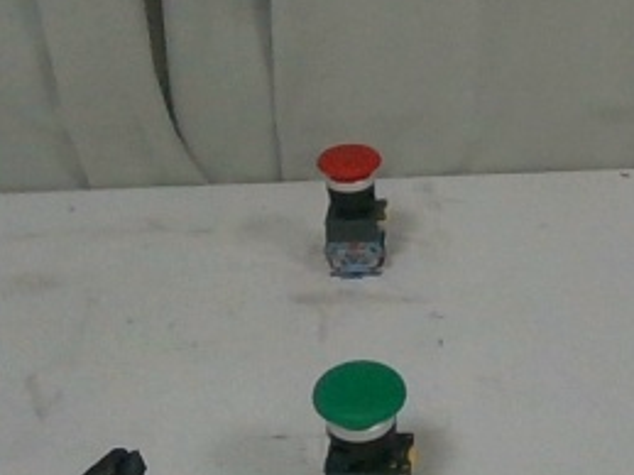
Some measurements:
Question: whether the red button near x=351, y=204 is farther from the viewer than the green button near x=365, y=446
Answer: yes

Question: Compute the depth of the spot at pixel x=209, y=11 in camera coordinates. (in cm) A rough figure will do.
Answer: It's about 63 cm away.

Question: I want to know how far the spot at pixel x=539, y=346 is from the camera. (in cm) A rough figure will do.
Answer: Depth: 53 cm.

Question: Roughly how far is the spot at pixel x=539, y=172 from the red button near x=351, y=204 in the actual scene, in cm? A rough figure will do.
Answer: Around 19 cm.

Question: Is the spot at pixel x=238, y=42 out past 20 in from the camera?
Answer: yes

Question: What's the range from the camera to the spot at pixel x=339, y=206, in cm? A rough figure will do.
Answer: Roughly 59 cm.

